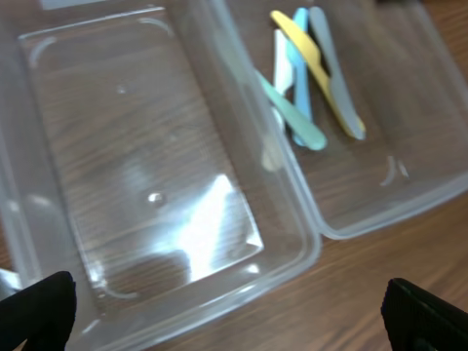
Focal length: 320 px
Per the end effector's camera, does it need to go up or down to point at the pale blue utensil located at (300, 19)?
up
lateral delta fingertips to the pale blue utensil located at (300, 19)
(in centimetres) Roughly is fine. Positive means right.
8
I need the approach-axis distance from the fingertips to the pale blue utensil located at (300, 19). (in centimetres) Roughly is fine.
35
